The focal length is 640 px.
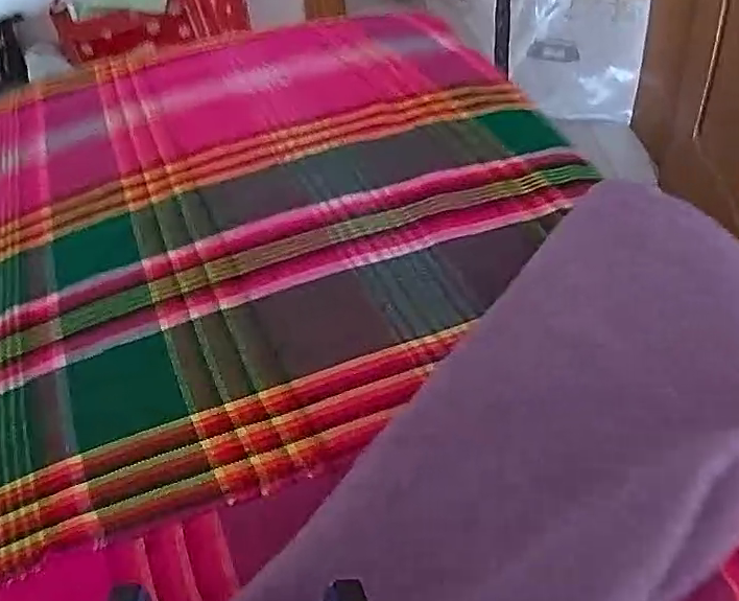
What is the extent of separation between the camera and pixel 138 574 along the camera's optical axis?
0.137 m

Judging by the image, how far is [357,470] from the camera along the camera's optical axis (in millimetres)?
149

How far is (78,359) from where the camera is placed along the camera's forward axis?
186 mm

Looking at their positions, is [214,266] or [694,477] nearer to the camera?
[694,477]

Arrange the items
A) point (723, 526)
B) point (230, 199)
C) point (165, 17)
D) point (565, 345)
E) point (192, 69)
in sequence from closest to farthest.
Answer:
1. point (723, 526)
2. point (565, 345)
3. point (230, 199)
4. point (192, 69)
5. point (165, 17)

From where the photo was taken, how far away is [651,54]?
1.451m

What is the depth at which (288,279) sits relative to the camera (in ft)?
0.685

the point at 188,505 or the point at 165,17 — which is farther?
the point at 165,17

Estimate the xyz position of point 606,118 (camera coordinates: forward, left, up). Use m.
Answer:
(1.662, -0.672, 0.523)

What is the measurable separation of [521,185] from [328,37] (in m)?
0.174

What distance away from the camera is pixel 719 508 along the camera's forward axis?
133 millimetres

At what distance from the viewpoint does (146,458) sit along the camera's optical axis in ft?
0.527

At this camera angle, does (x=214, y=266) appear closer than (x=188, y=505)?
No

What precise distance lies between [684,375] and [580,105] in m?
1.650

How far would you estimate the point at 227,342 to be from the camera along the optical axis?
0.623ft

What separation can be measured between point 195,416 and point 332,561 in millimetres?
63

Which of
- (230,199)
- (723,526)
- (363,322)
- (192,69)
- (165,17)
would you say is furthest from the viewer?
(165,17)

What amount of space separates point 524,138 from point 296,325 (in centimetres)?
14.6

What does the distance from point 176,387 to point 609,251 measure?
136 millimetres

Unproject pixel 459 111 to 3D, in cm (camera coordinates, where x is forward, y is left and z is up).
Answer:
(29.0, -4.4, 8.9)

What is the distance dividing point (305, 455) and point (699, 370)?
0.109m

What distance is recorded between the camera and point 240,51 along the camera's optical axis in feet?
1.142

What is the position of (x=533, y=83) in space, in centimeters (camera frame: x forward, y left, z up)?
(158.1, -44.3, 57.5)
